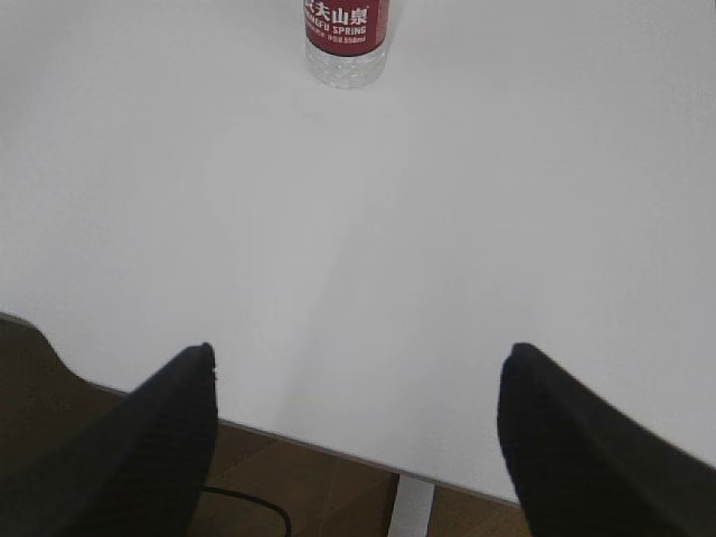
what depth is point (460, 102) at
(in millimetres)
Roughly 425 mm.
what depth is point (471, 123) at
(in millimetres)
Roughly 415 mm.
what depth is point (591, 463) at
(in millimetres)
Roughly 80 mm.
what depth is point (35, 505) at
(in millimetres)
Roughly 65 mm.
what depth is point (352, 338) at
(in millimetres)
Roughly 329 mm.
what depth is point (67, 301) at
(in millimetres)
Roughly 334 mm.
